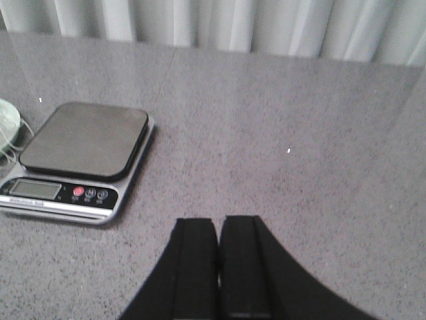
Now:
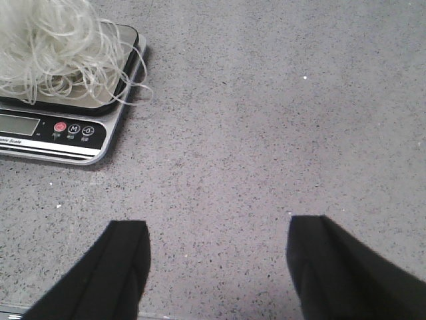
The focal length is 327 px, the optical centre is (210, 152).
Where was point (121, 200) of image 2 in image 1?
[128, 255]
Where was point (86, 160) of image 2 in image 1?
[99, 220]
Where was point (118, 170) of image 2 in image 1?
[127, 229]
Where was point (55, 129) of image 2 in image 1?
[74, 193]
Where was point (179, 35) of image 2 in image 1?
[181, 116]
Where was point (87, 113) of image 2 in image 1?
[102, 180]
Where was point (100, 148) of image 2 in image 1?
[112, 209]
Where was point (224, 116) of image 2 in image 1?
[220, 182]
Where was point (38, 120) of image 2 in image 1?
[60, 186]
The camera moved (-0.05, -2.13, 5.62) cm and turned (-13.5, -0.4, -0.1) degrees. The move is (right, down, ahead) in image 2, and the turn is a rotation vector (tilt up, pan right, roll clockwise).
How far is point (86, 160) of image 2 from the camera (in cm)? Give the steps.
Same point in image 1: (99, 220)
Lens distortion: small
Corrected for the turn = (99, 220) rotated by (13.5, 0.4, 0.1) degrees = (104, 142)
Disparity in x = 104 - 86 = 18 px
Pixels from centre = 104 - 210 = -106 px
Depth = (focal length * move right - pixels from centre * move ahead) / disparity = (327 * (-0.05) - (-106) * 5.62) / 18 = (-16.35 - (-595.72)) / 18 = 579.37 / 18 = 32.2 cm
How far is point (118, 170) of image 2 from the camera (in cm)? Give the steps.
Same point in image 1: (127, 229)
Lens distortion: small
Corrected for the turn = (127, 229) rotated by (13.5, 0.4, 0.1) degrees = (132, 150)
Disparity in y = 150 - 170 = -20 px
Pixels from centre = 150 - 152 = -2 px
Depth = (focal length * move down - pixels from centre * move ahead) / disparity = (327 * (-2.13) - (-2) * 5.62) / (-20) = (-696.51 - (-11.24)) / (-20) = -685.27 / (-20) = 34.3 cm
